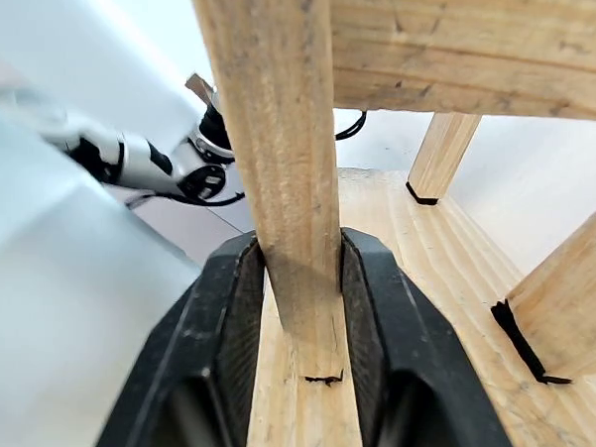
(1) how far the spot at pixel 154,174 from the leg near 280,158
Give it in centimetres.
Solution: About 34.5 centimetres.
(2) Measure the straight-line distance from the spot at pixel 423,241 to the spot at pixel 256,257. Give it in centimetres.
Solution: About 17.8 centimetres.
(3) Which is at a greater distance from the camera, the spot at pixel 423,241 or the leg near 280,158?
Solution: The spot at pixel 423,241.
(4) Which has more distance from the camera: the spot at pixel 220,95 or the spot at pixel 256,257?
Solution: The spot at pixel 256,257.
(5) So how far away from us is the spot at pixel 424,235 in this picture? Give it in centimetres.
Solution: About 23.5 centimetres.
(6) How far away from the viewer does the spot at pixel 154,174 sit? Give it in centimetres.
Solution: About 36.6 centimetres.
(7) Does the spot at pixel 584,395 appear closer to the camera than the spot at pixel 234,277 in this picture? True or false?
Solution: False.
